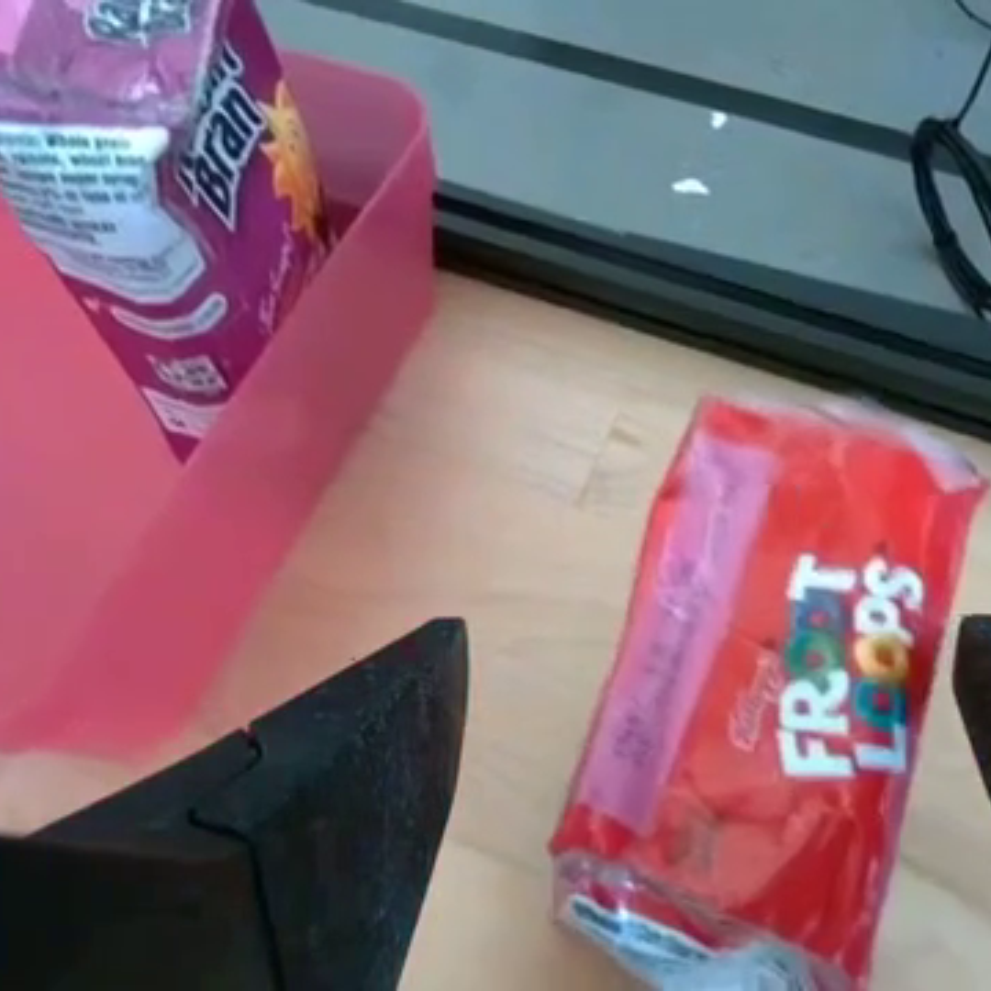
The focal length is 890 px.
L/R of the pink raisin bran carton at (114, 100) w.r.t. gripper: left
hand-frame displacement to the red cereal carton at (725, 835): right 1 mm, down 17 mm, back 12 mm
forward reach from the fingertips to the pink raisin bran carton at (114, 100): 73 mm
Up or down in image to aim the fingers at the pink raisin bran carton at (114, 100): up
